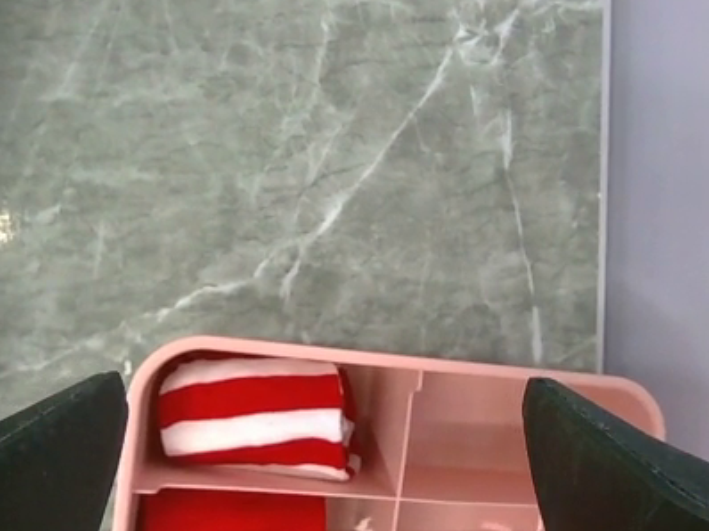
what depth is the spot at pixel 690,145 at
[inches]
Approx. 15.0 in.
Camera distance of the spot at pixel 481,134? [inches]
Approx. 15.4 in.
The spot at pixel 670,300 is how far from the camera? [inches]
Approx. 15.3 in.
